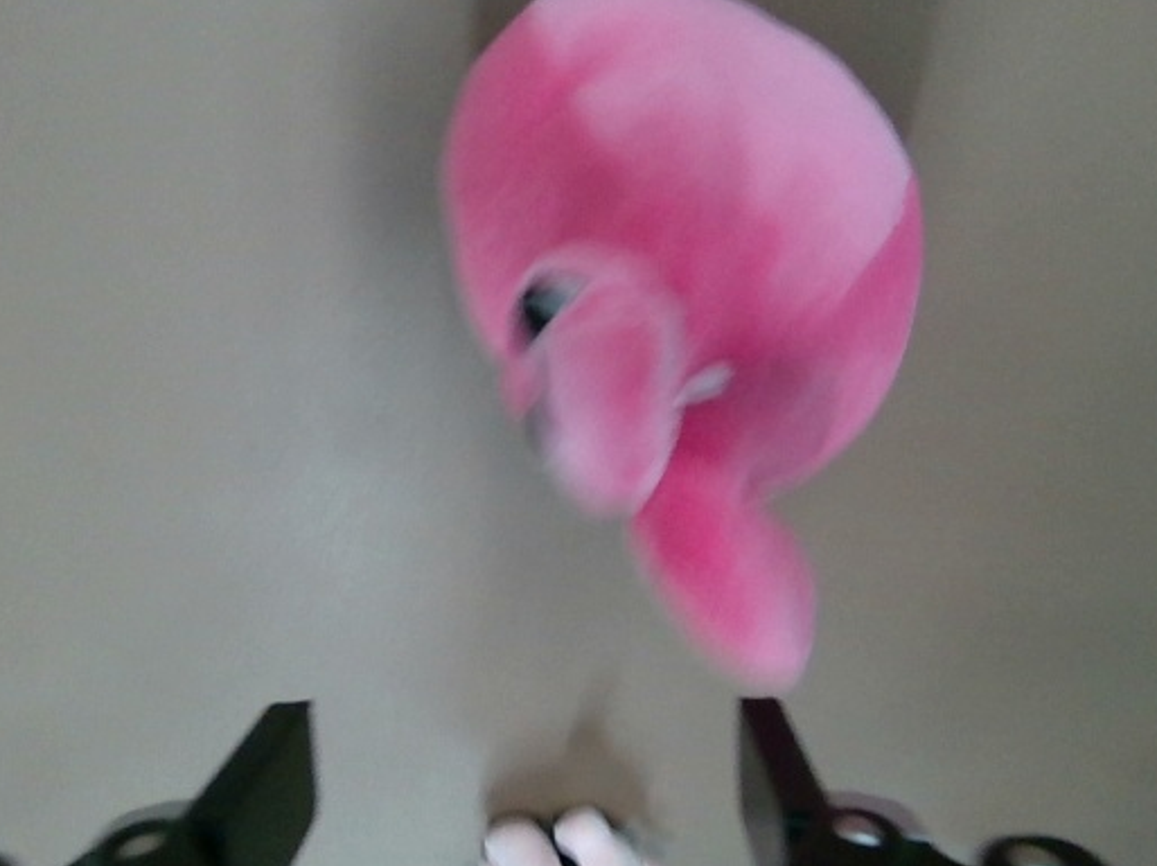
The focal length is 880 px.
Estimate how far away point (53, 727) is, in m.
0.524
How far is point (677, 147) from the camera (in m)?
0.227
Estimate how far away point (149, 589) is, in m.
0.463
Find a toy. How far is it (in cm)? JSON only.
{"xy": [691, 294], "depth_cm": 22.4}
